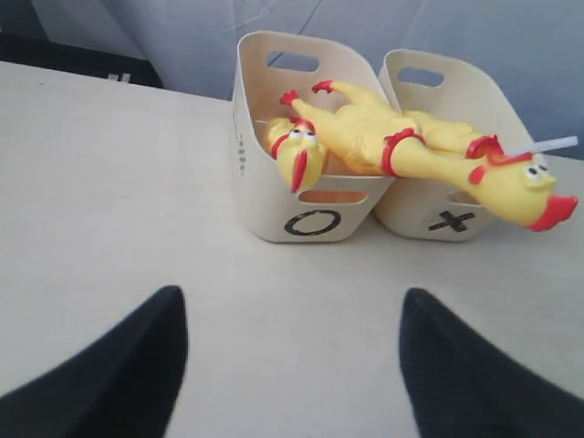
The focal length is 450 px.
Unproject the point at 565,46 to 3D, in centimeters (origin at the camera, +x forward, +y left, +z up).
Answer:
(80.2, -48.5, 26.8)

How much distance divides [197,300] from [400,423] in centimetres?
23.9

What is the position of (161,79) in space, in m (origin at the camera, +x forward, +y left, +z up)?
(0.948, 0.272, 0.250)

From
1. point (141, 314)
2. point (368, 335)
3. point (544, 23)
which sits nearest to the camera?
point (141, 314)

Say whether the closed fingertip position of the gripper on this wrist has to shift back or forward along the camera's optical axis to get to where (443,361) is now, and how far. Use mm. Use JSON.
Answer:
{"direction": "back", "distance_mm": 29}

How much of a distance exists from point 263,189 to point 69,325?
0.226m

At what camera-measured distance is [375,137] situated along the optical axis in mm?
448

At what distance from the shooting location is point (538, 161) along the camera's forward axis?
0.333 meters

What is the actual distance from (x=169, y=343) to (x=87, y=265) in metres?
0.410

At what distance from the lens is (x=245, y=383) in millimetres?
436

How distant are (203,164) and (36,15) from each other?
22.23 inches

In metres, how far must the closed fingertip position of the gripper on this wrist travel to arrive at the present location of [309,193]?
0.351

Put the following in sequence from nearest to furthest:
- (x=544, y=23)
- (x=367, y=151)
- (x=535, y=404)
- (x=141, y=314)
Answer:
1. (x=535, y=404)
2. (x=141, y=314)
3. (x=367, y=151)
4. (x=544, y=23)

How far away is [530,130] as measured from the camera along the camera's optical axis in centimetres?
96.5

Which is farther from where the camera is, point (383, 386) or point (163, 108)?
point (163, 108)

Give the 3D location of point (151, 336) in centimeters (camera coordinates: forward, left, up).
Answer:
(9.2, 2.8, -2.8)

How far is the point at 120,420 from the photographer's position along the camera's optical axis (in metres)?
0.078

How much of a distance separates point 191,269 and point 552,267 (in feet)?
1.673

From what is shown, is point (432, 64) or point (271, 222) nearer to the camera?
point (271, 222)

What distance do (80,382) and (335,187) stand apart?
38.8 centimetres

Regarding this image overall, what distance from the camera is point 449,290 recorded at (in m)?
0.574

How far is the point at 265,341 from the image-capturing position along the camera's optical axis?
1.534 feet

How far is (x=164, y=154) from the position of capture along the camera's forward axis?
23.28 inches

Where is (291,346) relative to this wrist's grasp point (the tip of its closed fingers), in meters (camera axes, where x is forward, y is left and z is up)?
(0.352, 0.001, -0.123)

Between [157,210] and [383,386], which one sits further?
[157,210]

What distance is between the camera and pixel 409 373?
111 millimetres

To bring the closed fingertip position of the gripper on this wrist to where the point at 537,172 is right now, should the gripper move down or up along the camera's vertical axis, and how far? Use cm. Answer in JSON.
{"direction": "up", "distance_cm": 5.0}
